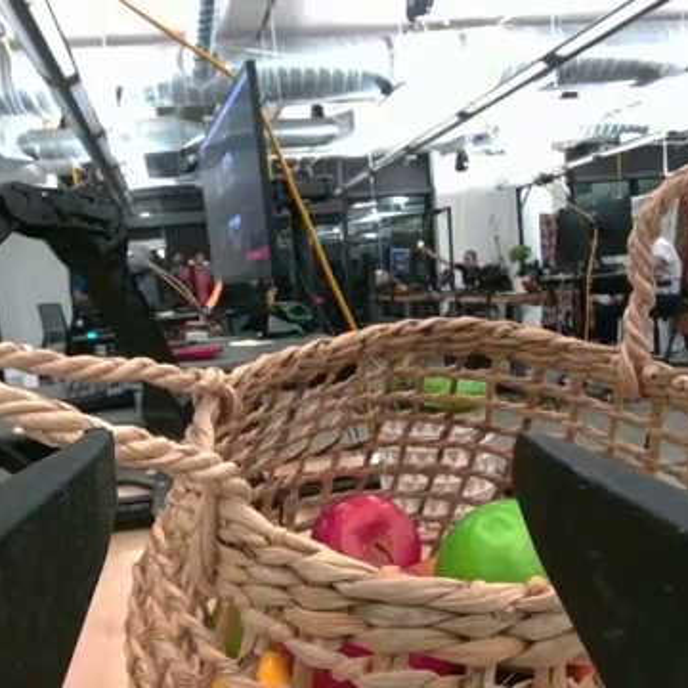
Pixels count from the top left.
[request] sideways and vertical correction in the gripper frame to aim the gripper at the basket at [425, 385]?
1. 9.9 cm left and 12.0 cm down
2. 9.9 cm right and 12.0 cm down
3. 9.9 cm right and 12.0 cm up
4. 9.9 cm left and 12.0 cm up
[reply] 2.
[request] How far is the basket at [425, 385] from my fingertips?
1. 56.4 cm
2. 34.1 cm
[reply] 2.
